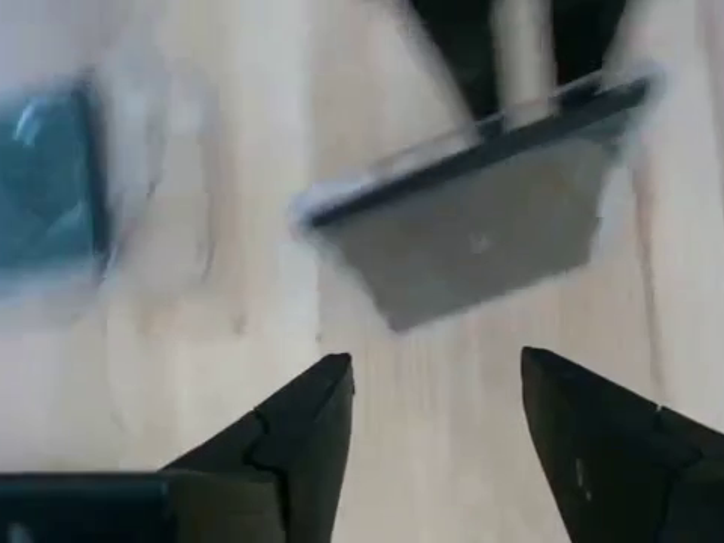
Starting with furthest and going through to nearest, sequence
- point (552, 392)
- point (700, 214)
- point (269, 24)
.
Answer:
point (269, 24) > point (700, 214) > point (552, 392)

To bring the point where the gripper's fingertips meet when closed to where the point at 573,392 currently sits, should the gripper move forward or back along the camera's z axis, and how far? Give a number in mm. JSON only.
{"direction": "back", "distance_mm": 29}

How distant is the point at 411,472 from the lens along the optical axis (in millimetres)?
274

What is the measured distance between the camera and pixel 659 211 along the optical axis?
266 millimetres

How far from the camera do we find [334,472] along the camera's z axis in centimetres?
8.6

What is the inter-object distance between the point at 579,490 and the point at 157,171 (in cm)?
30.5

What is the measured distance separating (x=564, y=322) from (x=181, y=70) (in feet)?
0.929

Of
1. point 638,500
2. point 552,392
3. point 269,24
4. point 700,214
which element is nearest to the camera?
point 638,500

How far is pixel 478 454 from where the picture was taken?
27.0cm

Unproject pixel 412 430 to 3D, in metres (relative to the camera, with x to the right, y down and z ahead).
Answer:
(0.029, 0.091, 0.276)

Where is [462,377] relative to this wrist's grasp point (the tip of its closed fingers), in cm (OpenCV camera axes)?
(4.1, 4.0, 16.6)

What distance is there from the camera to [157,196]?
0.314 metres

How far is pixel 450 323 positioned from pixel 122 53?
27.4cm

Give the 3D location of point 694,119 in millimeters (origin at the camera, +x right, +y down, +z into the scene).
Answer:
(190, -87, 267)

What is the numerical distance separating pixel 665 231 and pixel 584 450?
23.8 cm

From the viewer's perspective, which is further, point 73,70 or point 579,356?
point 73,70

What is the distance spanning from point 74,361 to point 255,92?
20.2 cm

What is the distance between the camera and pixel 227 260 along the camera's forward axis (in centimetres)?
30.3

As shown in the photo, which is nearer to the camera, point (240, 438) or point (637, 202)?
point (240, 438)

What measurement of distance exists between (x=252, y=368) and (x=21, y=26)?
28.0 centimetres

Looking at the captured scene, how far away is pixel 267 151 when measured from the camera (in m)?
0.306

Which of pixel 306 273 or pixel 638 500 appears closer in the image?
pixel 638 500

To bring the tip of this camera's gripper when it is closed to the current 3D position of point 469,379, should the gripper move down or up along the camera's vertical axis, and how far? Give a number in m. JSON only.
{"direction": "down", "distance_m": 0.041}

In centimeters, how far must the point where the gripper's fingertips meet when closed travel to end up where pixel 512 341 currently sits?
17.9

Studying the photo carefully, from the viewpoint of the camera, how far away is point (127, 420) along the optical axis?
30.2cm

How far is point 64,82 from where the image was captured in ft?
1.087

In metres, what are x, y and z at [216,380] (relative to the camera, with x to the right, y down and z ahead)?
(-0.087, 0.066, 0.297)
